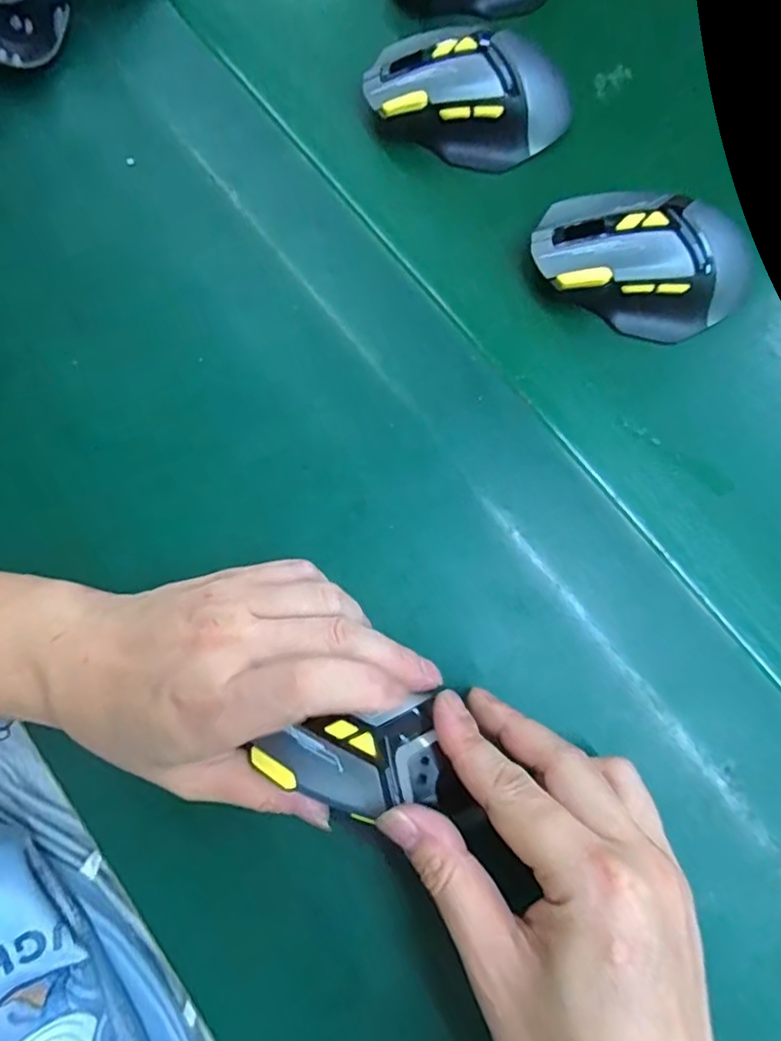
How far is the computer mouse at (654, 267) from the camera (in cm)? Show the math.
Opposite edges: (533, 267), (751, 267)
Actual size: about 11.8 cm
Apparent size = 751 - 533 = 218 px
Focal length: about 590 px
Distance from the camera = focal length * actual size / apparent size = 590 * 11.8 / 218 = 31.9 cm
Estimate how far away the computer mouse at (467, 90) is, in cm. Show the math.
Opposite edges: (364, 99), (571, 99)
Actual size: about 11.9 cm
Apparent size = 571 - 364 = 207 px
Distance from the camera = focal length * actual size / apparent size = 590 * 11.9 / 207 = 33.9 cm
